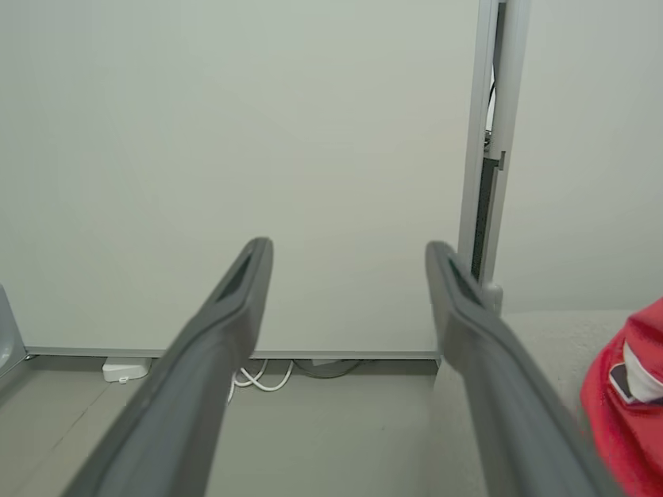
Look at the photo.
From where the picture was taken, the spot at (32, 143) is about 70.7 cm away.
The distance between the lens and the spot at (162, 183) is 71.8 cm.
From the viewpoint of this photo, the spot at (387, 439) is 72.8 cm away.
